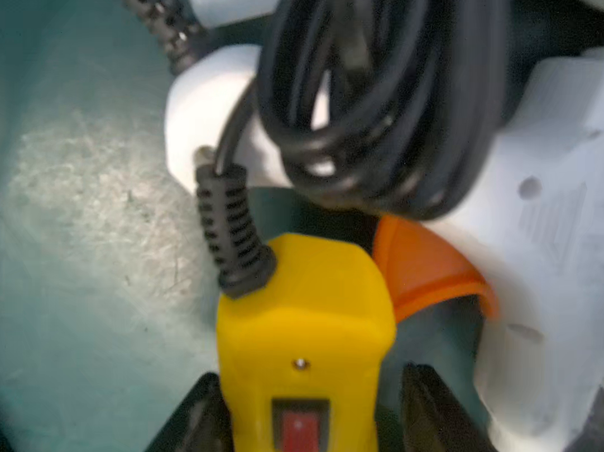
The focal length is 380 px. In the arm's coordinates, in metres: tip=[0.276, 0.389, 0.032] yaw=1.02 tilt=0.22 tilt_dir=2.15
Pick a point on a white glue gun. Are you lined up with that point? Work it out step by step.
White glue gun: at (555, 227)
Spot straight below the gripper: (327, 407)
Gap right in the picture: about 0.046 m
Gap up in the picture: about 0.047 m
Picture right, in the arm's axes = (cos(yaw), sin(yaw)) = (cos(1.02), sin(1.02)) = (0.523, 0.852)
Picture up, in the arm's axes = (-sin(yaw), cos(yaw)) = (-0.852, 0.523)
Move = gap right * picture right + gap up * picture up = 0.046 * (0.523, 0.852) + 0.047 * (-0.852, 0.523) = (-0.016, 0.064) m
Goal = tip + move = (0.276, 0.389) + (-0.016, 0.064) = (0.260, 0.453) m
Length of the move = sqrt((-0.016)^2 + 0.064^2) = 0.066 m
Lined up (within 0.02 m)? 0.066 >= 0.02, so no
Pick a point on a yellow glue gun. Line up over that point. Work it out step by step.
Yellow glue gun: at (297, 390)
Spot straight below the gripper: (327, 407)
Gap right in the picture: about -0.009 m
Gap up in the picture: about 0.023 m
Picture right, in the arm's axes = (cos(yaw), sin(yaw)) = (cos(1.02), sin(1.02)) = (0.523, 0.852)
Picture up, in the arm's axes = (-sin(yaw), cos(yaw)) = (-0.852, 0.523)
Move = gap right * picture right + gap up * picture up = -0.009 * (0.523, 0.852) + 0.023 * (-0.852, 0.523) = (-0.024, 0.004) m
Goal = tip + move = (0.276, 0.389) + (-0.024, 0.004) = (0.252, 0.393) m
Length of the move = sqrt((-0.024)^2 + 0.004^2) = 0.024 m
Lined up before the move (within 0.02 m)? 0.024 >= 0.02, so no
